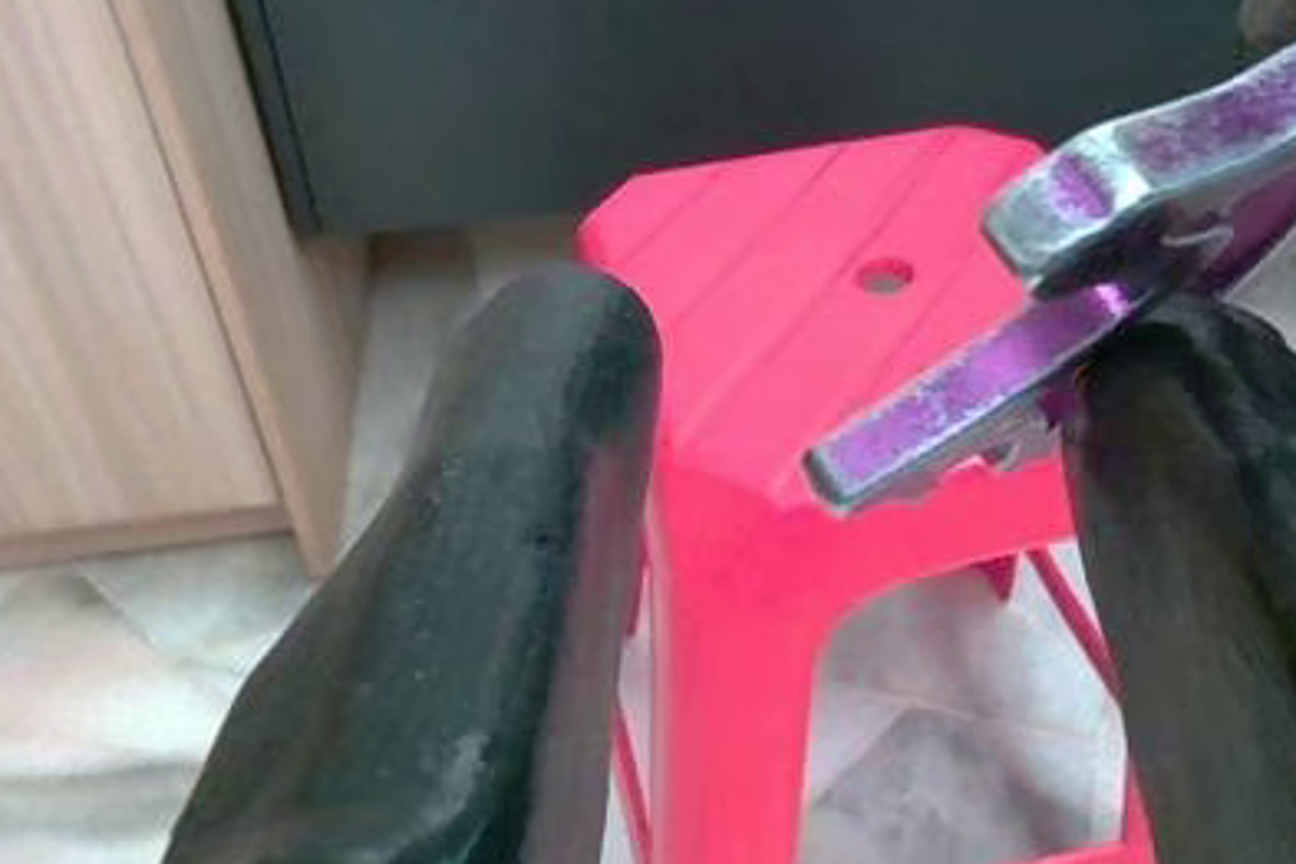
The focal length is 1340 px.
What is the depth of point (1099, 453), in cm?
8.9
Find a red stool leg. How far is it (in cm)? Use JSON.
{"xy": [733, 674], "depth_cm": 58.2}
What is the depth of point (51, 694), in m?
0.98
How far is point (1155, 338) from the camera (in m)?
0.09
